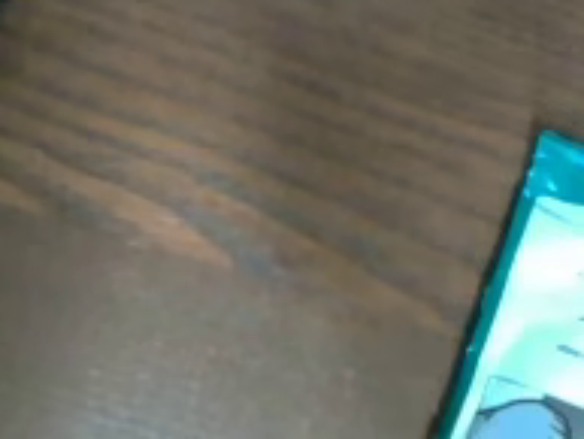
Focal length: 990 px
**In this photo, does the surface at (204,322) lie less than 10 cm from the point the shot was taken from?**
no

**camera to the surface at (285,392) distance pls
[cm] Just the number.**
31.3

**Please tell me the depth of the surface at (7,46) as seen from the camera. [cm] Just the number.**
33.0

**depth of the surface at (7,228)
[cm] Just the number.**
32.0

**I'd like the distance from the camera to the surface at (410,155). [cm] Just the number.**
32.7

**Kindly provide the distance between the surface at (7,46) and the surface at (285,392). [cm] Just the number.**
14.5

